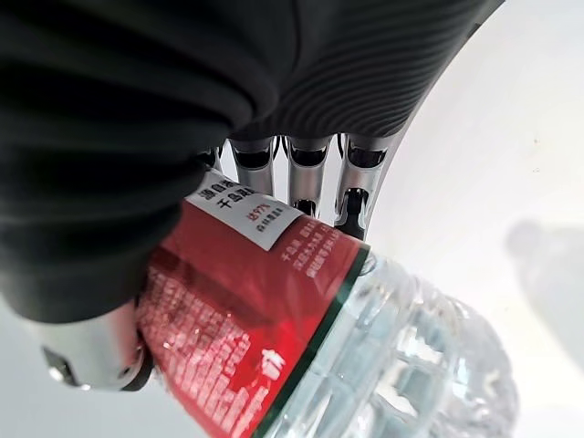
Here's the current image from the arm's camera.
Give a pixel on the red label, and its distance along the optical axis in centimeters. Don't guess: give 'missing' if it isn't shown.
(246,310), 7.3 cm
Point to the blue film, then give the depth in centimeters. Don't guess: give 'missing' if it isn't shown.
missing
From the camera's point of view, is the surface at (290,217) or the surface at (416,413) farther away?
The surface at (290,217)
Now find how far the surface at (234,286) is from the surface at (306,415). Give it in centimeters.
3.8 cm
